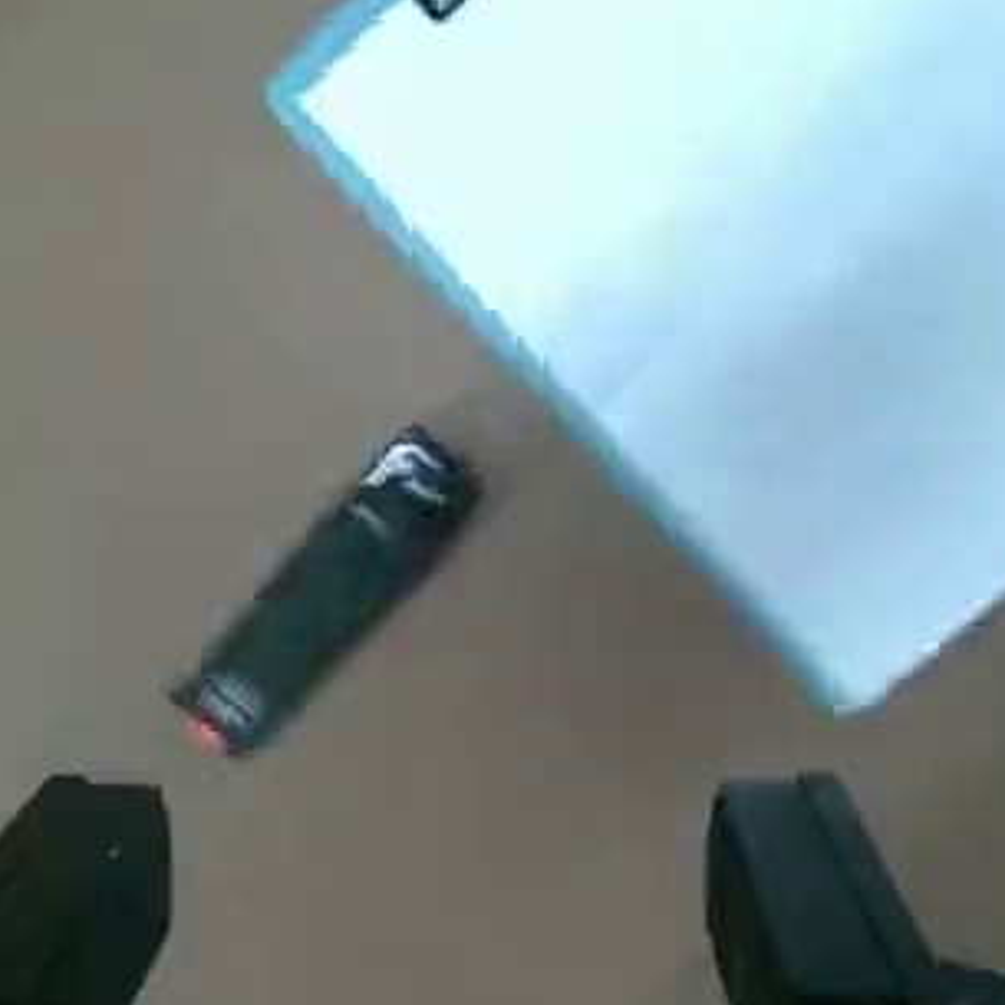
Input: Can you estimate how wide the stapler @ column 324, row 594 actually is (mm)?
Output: 37 mm
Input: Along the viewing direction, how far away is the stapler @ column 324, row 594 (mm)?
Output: 404 mm
